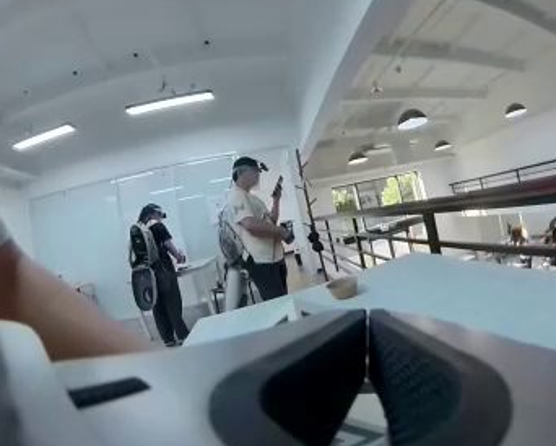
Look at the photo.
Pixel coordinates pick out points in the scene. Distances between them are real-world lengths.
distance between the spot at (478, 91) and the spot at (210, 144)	6.4 meters
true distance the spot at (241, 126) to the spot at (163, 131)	1.3 meters
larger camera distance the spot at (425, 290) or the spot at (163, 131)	the spot at (163, 131)
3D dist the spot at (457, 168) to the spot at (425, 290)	6.0 meters
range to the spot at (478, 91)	4.2 meters
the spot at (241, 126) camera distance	4.2 meters
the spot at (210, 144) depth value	4.2 meters
